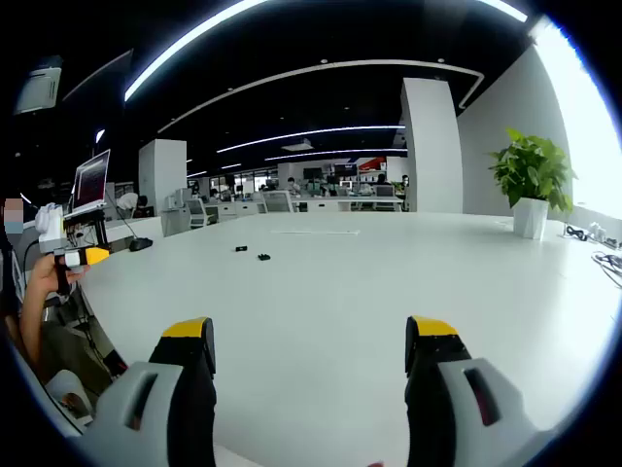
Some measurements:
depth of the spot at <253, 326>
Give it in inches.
About 7.7 inches.
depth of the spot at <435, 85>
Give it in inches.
About 77.1 inches.
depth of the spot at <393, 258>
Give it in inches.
About 15.0 inches.
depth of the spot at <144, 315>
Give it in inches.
About 7.4 inches.
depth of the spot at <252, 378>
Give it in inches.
About 4.9 inches.
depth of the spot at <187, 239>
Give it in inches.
About 25.2 inches.
